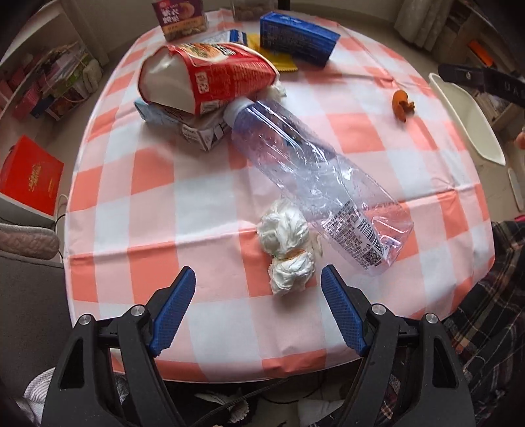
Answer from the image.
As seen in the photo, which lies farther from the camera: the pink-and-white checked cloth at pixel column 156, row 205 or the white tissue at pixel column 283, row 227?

pink-and-white checked cloth

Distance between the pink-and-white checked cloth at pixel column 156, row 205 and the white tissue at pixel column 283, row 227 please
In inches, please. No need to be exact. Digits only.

5

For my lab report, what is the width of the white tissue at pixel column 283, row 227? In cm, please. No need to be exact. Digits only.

4

